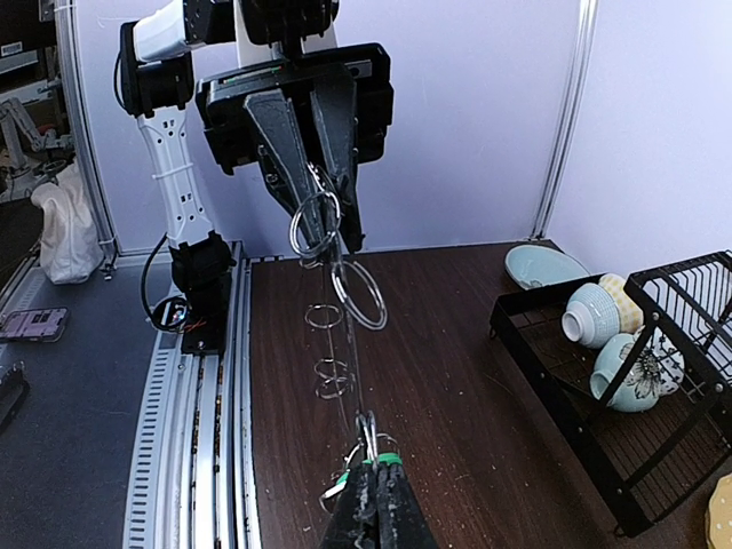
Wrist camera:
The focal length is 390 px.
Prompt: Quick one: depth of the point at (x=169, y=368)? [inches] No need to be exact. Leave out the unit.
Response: 20

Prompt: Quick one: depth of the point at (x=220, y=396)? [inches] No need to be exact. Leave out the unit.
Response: 19

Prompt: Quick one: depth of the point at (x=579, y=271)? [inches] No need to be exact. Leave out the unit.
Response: 29

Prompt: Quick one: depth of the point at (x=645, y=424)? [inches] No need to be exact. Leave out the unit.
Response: 18

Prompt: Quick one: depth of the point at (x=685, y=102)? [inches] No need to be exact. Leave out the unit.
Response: 18

